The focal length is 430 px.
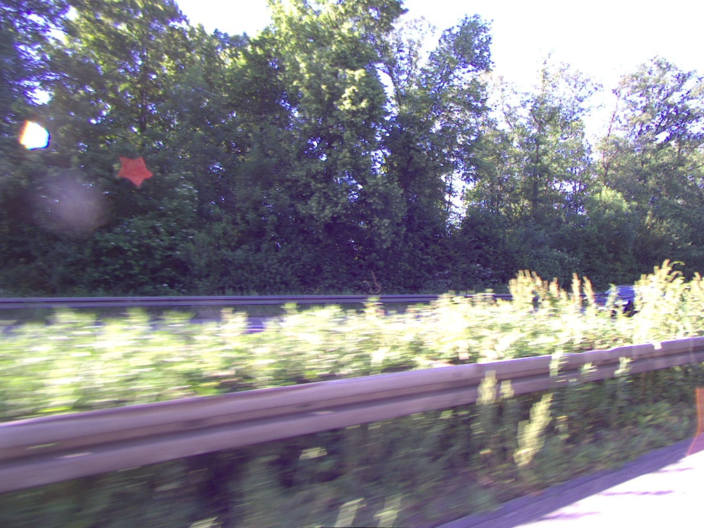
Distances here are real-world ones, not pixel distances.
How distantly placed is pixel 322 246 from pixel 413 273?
20.9 ft

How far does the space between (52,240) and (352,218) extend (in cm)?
1287

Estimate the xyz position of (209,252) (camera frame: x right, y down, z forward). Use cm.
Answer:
(-610, -47, 1871)

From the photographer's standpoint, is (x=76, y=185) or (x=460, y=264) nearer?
(x=76, y=185)

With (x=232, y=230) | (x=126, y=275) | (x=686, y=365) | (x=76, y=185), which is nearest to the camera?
(x=686, y=365)

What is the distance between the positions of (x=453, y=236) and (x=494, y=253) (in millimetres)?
3230

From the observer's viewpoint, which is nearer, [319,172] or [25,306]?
[25,306]

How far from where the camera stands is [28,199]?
1633 cm

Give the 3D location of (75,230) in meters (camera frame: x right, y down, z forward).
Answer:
(-10.40, -1.20, 16.50)

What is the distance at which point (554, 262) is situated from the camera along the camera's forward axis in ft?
97.0

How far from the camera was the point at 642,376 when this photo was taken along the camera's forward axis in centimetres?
490

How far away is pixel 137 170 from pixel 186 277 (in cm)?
453

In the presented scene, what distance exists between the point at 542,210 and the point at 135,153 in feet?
117

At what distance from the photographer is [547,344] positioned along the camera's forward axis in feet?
13.2

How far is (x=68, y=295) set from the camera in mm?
13816

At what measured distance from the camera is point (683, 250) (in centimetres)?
3754

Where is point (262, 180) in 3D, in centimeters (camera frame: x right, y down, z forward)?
(-429, -387, 2094)

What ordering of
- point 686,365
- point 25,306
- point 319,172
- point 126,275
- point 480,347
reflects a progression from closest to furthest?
point 480,347
point 686,365
point 25,306
point 126,275
point 319,172

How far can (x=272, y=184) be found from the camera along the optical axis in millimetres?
21546

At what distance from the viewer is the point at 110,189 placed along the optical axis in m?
16.6

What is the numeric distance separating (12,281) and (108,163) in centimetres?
532

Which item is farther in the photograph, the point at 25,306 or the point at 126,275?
the point at 126,275

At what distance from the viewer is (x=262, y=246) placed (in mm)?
19621
